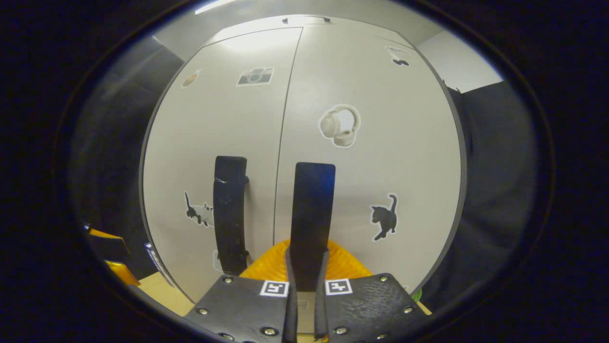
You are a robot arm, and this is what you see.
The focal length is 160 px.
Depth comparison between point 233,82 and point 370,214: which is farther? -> Point 233,82.
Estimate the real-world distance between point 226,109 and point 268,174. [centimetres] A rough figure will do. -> About 11 cm.
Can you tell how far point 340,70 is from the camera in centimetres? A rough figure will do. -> About 16 cm.
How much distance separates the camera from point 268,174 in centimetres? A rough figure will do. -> About 15 cm.
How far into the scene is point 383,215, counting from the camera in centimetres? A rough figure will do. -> About 14 cm.
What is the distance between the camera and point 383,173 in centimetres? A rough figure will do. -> About 14 cm.
